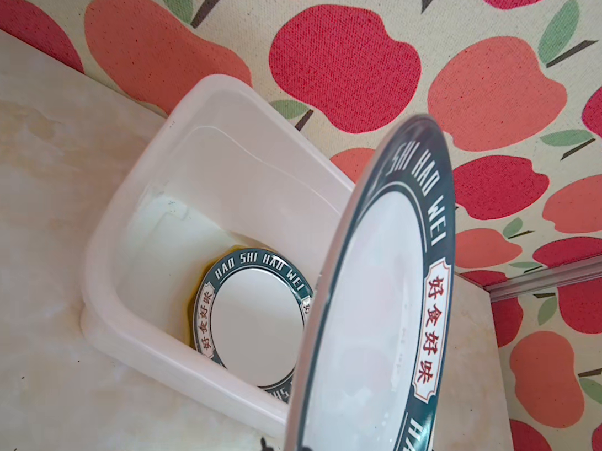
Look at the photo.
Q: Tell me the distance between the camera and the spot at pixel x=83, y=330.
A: Depth: 34 cm.
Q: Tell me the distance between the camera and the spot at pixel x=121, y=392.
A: Depth: 34 cm.
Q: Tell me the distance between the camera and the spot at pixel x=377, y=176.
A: Depth: 12 cm.
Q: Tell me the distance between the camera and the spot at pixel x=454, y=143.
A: Depth: 54 cm.
